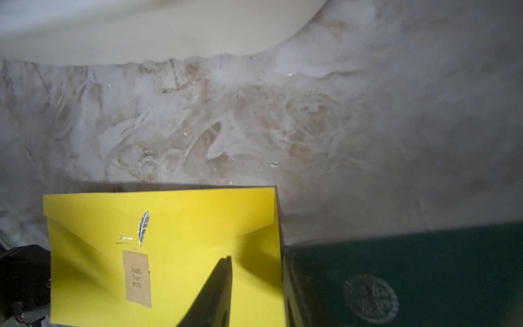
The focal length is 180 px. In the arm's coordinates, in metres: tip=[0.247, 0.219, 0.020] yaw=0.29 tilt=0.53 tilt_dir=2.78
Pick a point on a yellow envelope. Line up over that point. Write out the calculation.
Yellow envelope: pixel (206, 225)
Where the gripper would land: (261, 262)
Error right in the picture: about -0.036 m
Error up in the picture: about 0.013 m
Picture right, in the arm's axes = (cos(yaw), sin(yaw)) = (cos(0.29), sin(0.29)) = (0.958, 0.286)
Picture up, in the arm's axes = (-sin(yaw), cos(yaw)) = (-0.286, 0.958)
Move = error right * picture right + error up * picture up = -0.036 * (0.958, 0.286) + 0.013 * (-0.286, 0.958) = (-0.038, 0.002) m
New position = tip + move = (0.247, 0.219) + (-0.038, 0.002) = (0.209, 0.221) m
Length of the move = sqrt((-0.038)^2 + 0.002^2) = 0.038 m
Already lined up (within 0.02 m)? 0.038 >= 0.02, so no
